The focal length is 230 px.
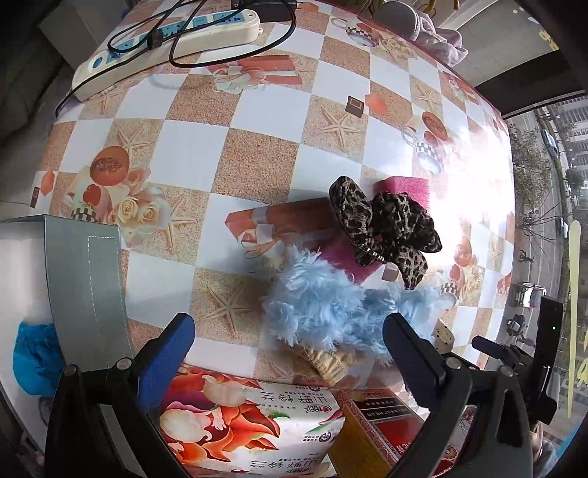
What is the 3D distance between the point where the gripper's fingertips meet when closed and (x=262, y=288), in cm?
6.2

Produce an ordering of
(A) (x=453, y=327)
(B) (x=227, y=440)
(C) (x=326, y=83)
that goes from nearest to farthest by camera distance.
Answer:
(B) (x=227, y=440) → (C) (x=326, y=83) → (A) (x=453, y=327)

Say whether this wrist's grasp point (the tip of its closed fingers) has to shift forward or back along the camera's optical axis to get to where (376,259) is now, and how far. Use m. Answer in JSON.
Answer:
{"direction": "forward", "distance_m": 0.023}

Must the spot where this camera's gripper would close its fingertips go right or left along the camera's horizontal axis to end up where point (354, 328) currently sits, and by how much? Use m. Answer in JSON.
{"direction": "right", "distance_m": 0.045}

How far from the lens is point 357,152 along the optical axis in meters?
0.201

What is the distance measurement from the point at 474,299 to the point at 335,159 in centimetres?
29.0

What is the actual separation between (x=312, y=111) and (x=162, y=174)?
15.2 cm

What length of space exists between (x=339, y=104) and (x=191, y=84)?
0.501ft

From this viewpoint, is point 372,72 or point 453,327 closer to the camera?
point 372,72

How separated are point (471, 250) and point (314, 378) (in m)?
0.270

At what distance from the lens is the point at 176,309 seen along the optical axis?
17.5 centimetres

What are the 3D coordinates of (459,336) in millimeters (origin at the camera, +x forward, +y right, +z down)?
(247, 255, 127)

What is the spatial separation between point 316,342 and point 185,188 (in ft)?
0.518

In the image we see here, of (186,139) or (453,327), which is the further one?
(453,327)

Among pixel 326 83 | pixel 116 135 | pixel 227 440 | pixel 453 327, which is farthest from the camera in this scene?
pixel 453 327

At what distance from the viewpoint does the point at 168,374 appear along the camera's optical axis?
0.249 feet

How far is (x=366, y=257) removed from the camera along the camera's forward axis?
15.8 centimetres

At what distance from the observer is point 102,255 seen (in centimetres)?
13.1

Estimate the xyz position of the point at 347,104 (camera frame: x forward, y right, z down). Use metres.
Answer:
(0.196, 0.062, -0.154)

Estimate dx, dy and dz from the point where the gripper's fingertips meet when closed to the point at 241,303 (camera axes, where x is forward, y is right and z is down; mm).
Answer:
(56, -40, 10)

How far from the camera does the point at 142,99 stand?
155 millimetres

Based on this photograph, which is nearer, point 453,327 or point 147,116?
point 147,116

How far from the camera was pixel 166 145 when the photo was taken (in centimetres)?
16.6

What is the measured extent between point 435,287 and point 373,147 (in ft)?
0.582

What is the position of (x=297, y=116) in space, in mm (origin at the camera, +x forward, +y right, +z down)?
(187, 9, -127)

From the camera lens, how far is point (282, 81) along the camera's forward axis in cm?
18.2

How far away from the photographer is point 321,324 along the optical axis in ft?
0.439
